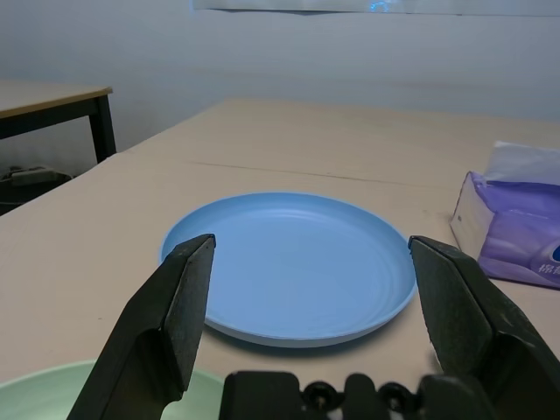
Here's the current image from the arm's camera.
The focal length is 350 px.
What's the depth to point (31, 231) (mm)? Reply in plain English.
Seen from the camera, point (31, 231) lies at a depth of 313 millimetres.
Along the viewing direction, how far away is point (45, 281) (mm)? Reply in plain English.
In camera coordinates, point (45, 281) has a depth of 250 millimetres.
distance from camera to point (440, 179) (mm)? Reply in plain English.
Seen from the camera, point (440, 179) lies at a depth of 476 millimetres.
